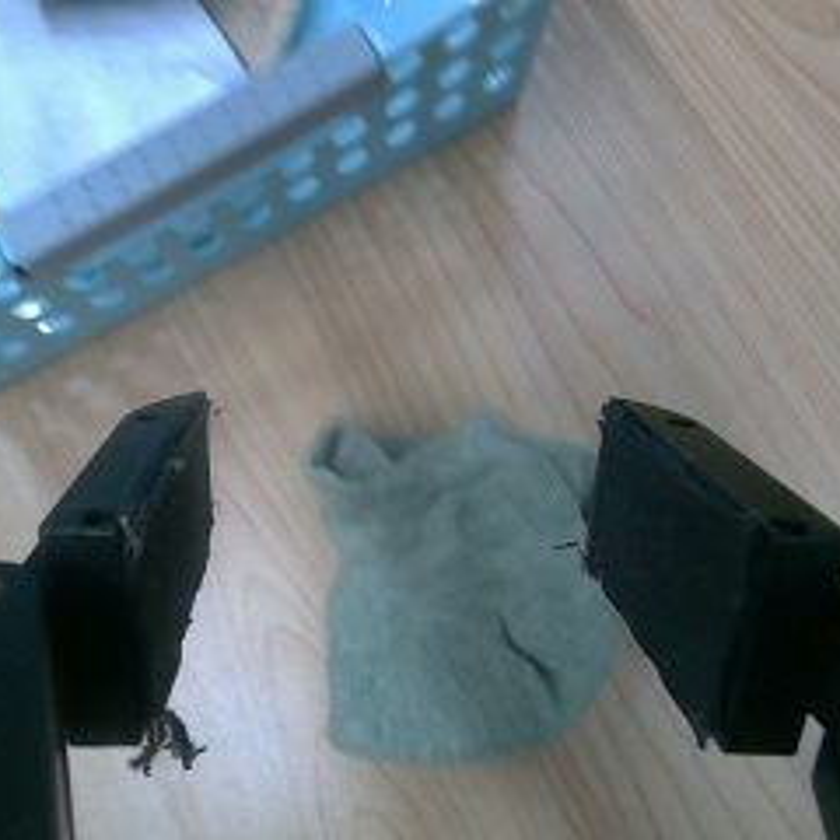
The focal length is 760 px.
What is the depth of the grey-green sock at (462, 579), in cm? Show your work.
Physical span ~ 8.4 cm
Edges: (451, 433), (477, 757)
Span in pixels = sqrt((477 - 451)**2 + (757 - 433)**2) = 325 px
Distance = focal length * physical span / span in pixels = 760 * 8.4 / 325 = 19.6 cm
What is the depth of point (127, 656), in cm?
7.3
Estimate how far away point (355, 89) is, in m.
0.144
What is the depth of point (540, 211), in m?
0.220
